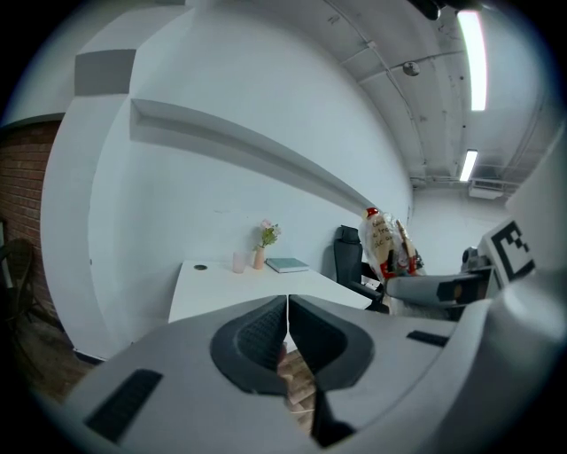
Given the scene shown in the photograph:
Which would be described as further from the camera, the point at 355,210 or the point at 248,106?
the point at 355,210

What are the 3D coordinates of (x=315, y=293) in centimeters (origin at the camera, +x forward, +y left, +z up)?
(59.1, -14.9, -32.0)

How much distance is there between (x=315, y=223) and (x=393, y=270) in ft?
3.296

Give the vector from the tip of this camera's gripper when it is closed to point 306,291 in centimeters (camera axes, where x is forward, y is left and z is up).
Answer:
(49.6, -9.6, -25.8)

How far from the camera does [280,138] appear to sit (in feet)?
2.265

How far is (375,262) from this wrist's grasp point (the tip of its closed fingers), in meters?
0.132

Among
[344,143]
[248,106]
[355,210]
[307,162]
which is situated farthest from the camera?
[355,210]

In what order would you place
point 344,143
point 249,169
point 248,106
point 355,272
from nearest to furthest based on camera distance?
point 248,106, point 249,169, point 344,143, point 355,272

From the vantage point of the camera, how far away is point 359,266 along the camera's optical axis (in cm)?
133.3

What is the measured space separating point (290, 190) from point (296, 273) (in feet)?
1.909

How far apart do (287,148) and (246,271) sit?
748 millimetres

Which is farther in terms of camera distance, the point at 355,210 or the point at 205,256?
the point at 355,210

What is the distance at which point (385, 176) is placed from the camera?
5.519ft

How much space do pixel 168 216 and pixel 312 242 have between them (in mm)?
1032

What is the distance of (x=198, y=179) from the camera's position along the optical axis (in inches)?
24.82

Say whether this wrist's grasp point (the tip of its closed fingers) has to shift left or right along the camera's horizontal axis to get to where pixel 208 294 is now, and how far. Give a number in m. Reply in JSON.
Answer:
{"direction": "left", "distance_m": 0.279}

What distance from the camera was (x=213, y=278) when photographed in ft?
1.732

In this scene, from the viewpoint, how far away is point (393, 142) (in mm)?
1987

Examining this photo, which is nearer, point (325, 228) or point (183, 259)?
point (183, 259)

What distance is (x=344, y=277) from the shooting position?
116.1cm

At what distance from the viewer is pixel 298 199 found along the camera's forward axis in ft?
3.287

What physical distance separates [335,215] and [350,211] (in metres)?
0.294

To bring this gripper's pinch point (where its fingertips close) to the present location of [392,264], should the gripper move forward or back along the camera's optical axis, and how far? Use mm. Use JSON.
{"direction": "forward", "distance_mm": 34}

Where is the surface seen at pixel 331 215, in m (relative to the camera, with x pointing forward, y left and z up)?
(1.240, -0.454, 0.116)

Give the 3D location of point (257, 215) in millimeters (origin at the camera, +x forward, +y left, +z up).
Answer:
(842, 174, 72)

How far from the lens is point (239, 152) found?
730 millimetres

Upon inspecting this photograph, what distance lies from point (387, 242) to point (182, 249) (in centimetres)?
84.7
